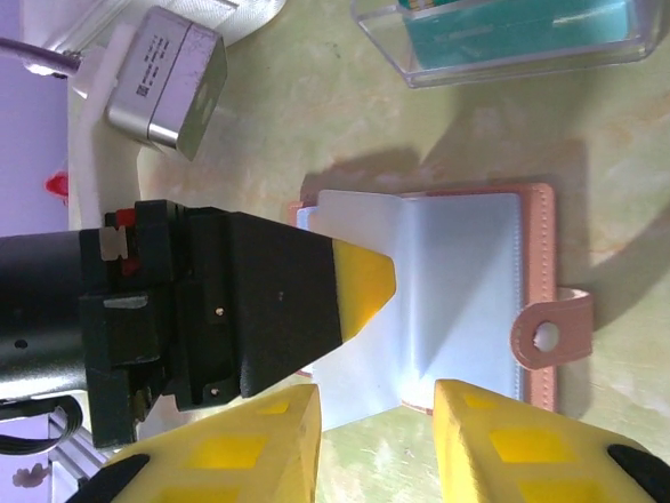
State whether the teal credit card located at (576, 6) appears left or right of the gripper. right
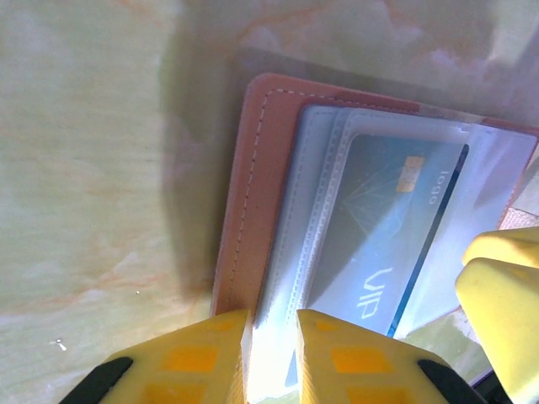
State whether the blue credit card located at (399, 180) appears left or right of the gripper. right
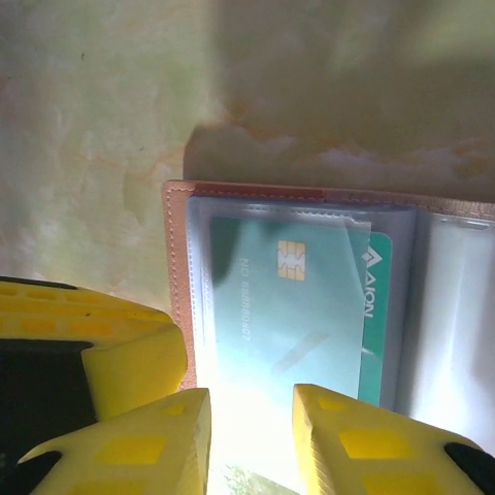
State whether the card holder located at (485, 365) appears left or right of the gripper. right
